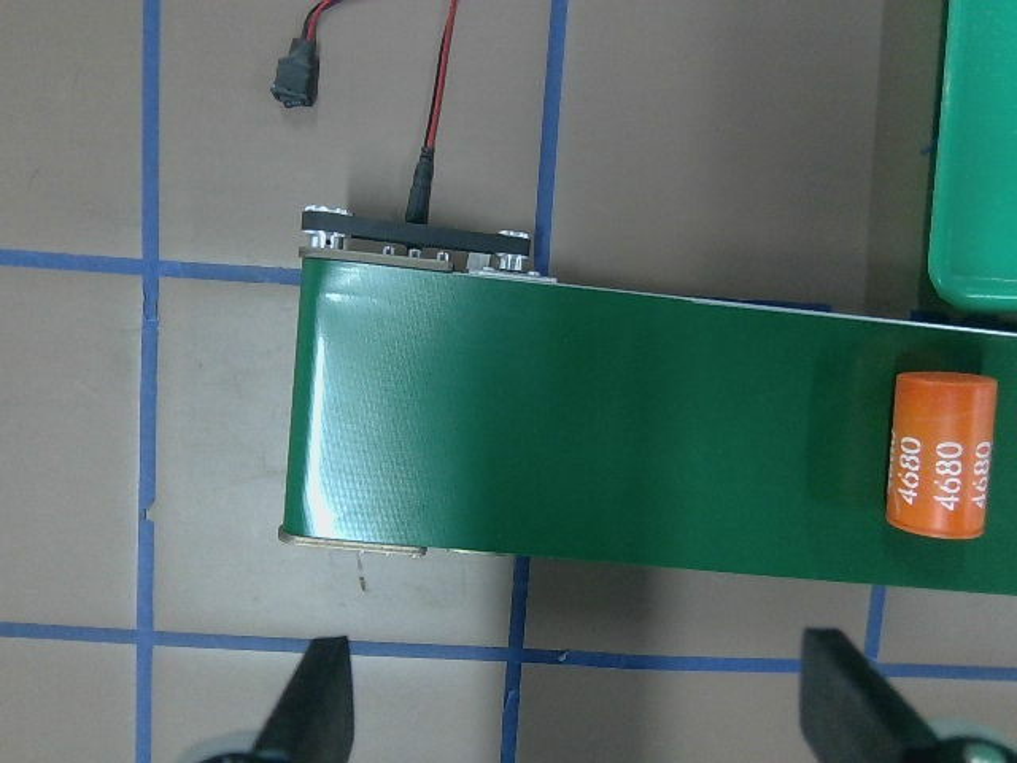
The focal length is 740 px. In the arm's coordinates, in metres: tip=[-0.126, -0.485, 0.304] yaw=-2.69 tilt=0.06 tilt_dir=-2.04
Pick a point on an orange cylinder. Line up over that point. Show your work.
Orange cylinder: at (944, 412)
Spot straight below the gripper: (518, 458)
Offset right in the image ≈ 0.216 m
Offset up in the image ≈ 0.022 m
Image right, in the arm's axes = (cos(yaw), sin(yaw)) = (cos(-2.69), sin(-2.69)) = (-0.900, -0.436)
Image up, in the arm's axes = (-sin(yaw), cos(yaw)) = (0.436, -0.900)
Move = offset right * image right + offset up * image up = 0.216 * (-0.900, -0.436) + 0.022 * (0.436, -0.900) = (-0.185, -0.114) m
Goal = tip + move = (-0.126, -0.485) + (-0.185, -0.114) = (-0.311, -0.599) m
Distance to move = sqrt((-0.185)^2 + (-0.114)^2) = 0.217 m
Lined up before the move (within 0.02 m)? 0.217 >= 0.02, so no
